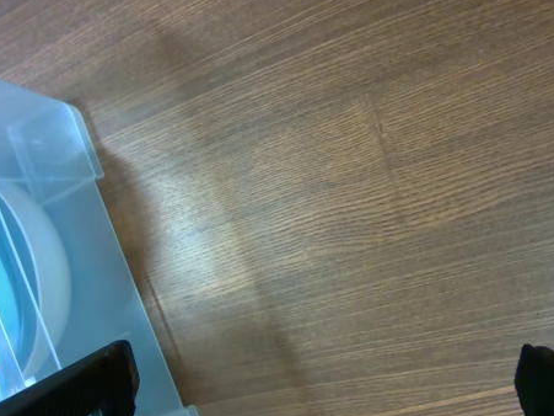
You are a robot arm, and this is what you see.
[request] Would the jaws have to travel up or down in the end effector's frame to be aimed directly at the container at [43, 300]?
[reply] down
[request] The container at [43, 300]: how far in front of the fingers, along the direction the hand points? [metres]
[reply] 0.122
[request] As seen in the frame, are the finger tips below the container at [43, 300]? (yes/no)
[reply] yes
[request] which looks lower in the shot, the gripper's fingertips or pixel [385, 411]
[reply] pixel [385, 411]
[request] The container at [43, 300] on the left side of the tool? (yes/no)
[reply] yes
